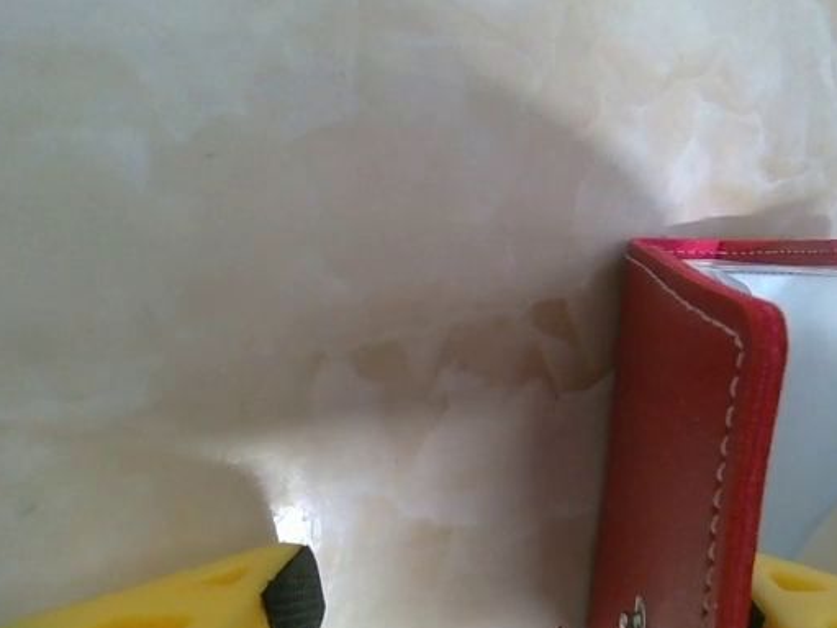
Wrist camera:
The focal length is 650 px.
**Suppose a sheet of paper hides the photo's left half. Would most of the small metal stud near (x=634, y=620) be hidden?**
no

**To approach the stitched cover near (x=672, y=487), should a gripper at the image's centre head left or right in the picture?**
right

